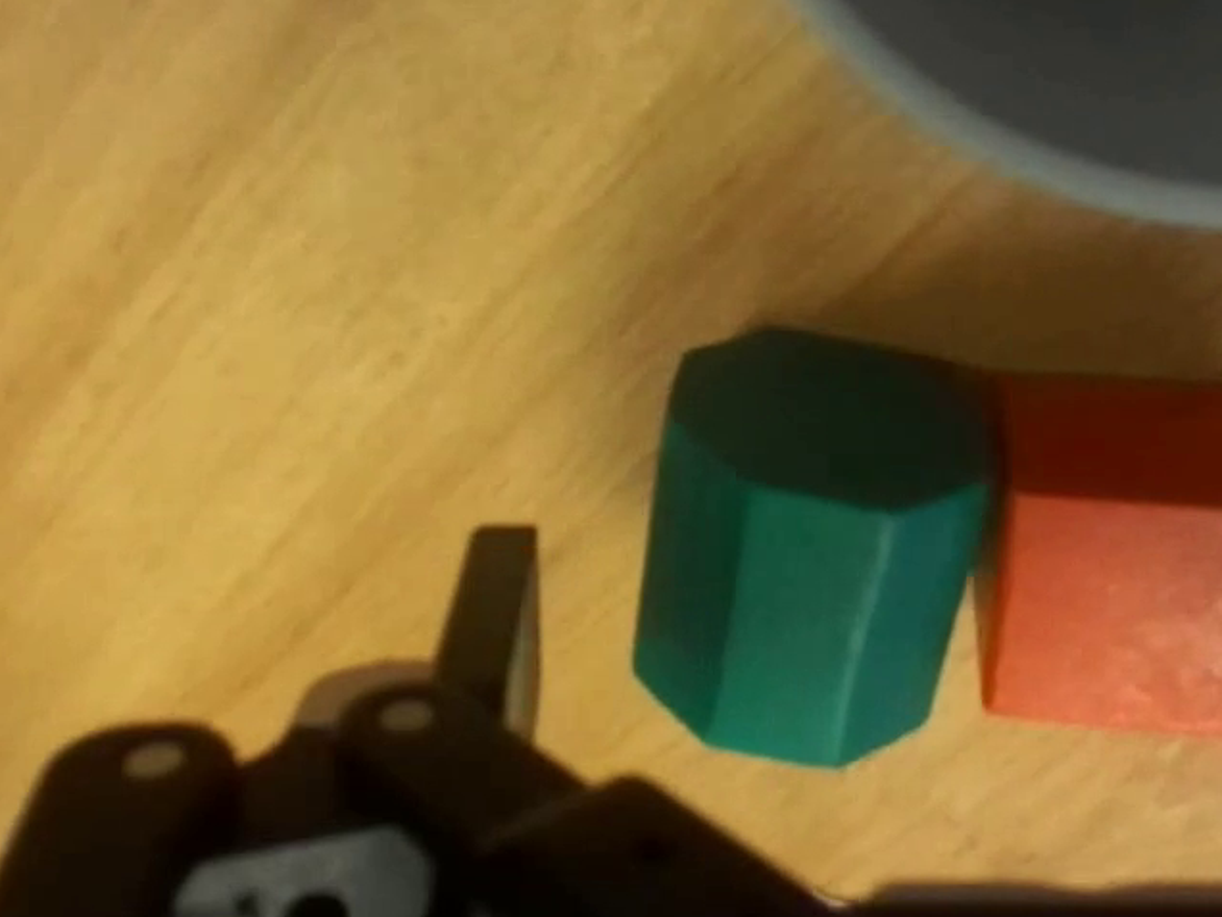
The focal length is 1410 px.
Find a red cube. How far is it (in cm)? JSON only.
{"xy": [1142, 583], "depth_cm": 15.2}
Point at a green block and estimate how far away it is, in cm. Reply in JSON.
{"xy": [819, 562], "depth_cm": 14.9}
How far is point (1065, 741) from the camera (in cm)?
20.3
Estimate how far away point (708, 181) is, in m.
0.17
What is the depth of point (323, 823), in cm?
11.1
